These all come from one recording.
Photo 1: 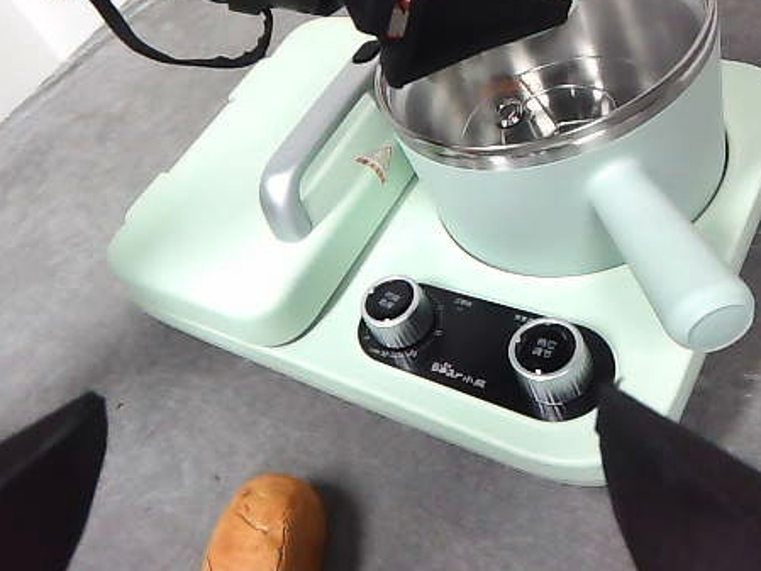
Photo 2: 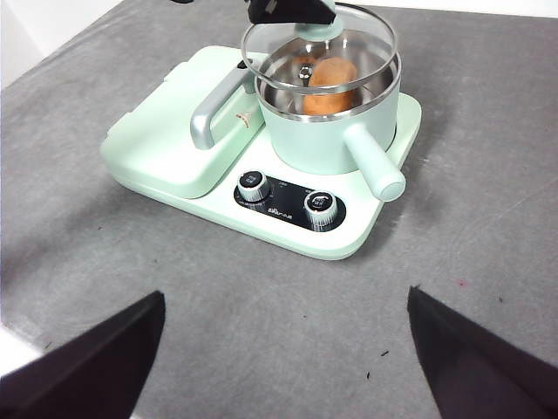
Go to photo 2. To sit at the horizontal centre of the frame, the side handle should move left.
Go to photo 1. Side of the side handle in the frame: right.
